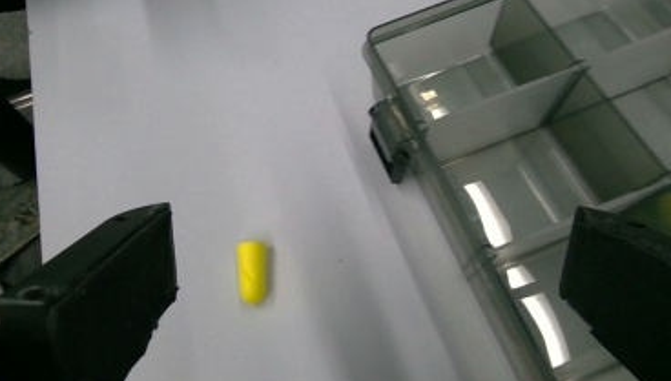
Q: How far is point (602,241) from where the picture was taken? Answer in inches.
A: 3.0 inches
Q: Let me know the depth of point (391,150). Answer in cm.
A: 15.4 centimetres
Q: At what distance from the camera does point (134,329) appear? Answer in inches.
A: 2.8 inches
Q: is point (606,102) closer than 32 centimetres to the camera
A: yes
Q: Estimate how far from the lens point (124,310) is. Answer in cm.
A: 6.8 centimetres
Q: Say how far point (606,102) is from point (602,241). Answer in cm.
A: 8.5 centimetres
